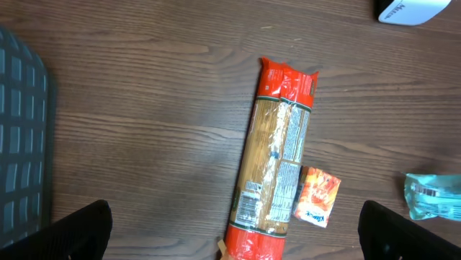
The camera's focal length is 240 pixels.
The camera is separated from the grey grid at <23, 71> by 9.6 inches.
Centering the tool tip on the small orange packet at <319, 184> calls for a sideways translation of 4.9 inches right.
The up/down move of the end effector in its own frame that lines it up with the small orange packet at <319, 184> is 5.6 inches down.
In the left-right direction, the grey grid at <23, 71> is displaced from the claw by 8.6 inches left.
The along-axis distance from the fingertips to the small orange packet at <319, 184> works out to 7.7 inches.
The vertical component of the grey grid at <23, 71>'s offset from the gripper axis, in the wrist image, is 0.8 inches up.
